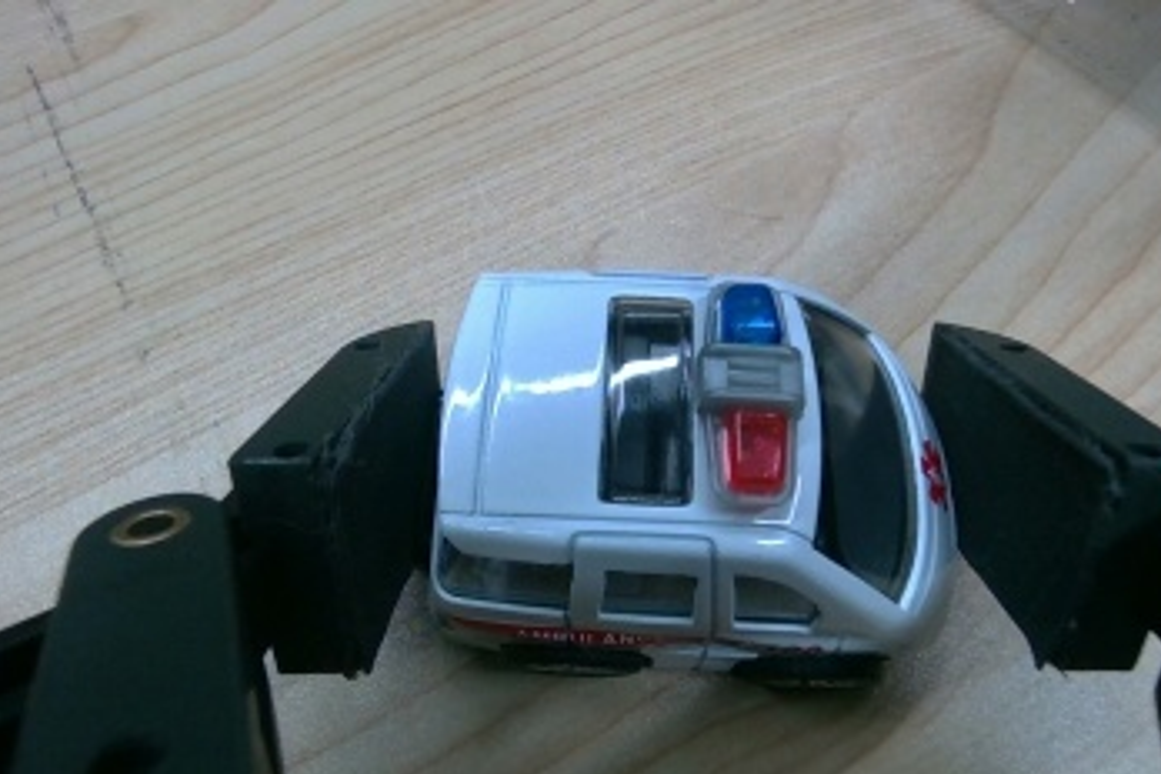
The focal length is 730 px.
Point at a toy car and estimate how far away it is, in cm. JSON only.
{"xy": [692, 498], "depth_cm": 7.7}
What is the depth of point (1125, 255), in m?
0.12
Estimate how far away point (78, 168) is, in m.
0.13
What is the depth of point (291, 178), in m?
0.13
